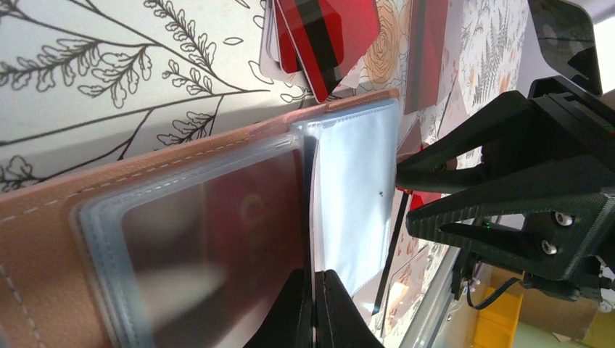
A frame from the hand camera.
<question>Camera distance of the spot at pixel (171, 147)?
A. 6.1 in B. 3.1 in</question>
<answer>B</answer>
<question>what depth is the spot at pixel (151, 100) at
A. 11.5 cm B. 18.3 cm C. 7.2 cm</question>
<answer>C</answer>
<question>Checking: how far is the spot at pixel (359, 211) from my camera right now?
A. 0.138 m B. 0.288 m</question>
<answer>A</answer>
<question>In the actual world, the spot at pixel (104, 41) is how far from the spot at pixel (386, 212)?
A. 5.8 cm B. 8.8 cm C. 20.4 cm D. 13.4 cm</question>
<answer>D</answer>
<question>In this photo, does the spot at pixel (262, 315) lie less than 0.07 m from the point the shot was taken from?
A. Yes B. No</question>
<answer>B</answer>
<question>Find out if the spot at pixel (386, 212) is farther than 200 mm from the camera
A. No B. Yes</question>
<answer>A</answer>
